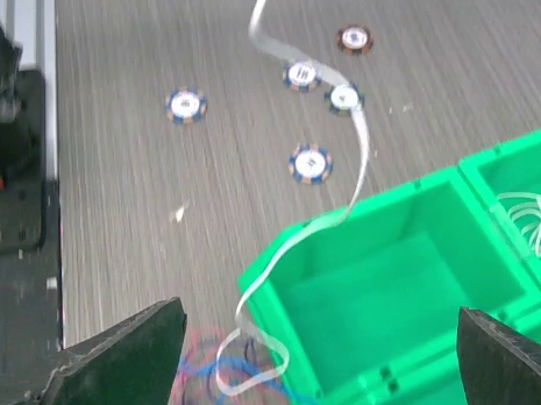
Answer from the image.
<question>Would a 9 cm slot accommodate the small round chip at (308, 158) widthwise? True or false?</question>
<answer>true</answer>
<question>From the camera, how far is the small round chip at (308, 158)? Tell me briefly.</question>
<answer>The z-distance from the camera to the small round chip at (308, 158) is 46.6 cm.</answer>
